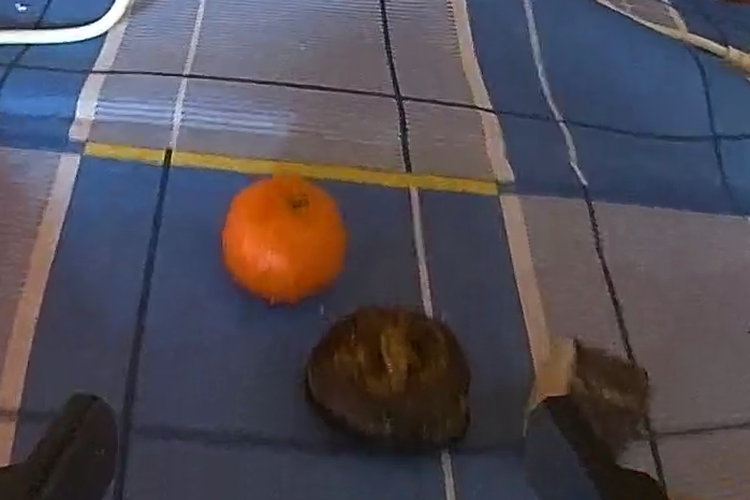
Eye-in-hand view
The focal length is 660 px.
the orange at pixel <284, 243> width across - 3.9cm
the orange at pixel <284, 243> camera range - 20.0cm
